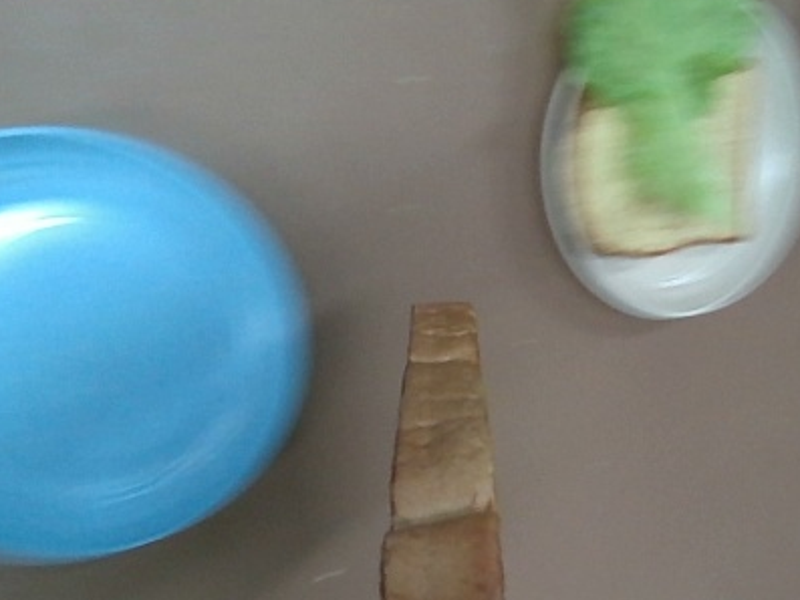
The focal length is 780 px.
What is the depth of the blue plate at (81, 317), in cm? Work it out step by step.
Real span ≈ 20.0 cm
Edge pixels: (80, 129), (80, 558)
Span in pixels = 558 - 129 = 429 px
Depth = focal length × real span / span in pixels = 780 × 20.0 / 429 = 36.4 cm
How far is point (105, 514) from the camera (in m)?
0.387
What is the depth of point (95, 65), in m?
0.347
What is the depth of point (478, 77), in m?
0.431
